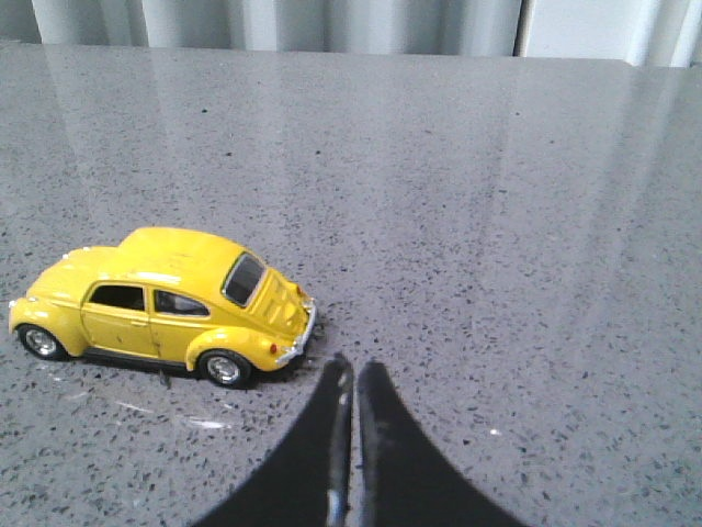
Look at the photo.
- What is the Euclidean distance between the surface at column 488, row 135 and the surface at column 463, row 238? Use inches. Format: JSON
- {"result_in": 6.1}
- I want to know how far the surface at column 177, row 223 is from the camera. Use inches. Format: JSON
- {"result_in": 11.2}
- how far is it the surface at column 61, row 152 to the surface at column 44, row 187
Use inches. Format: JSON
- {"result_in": 2.1}
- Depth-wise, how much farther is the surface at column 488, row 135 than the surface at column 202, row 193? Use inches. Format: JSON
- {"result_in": 3.5}
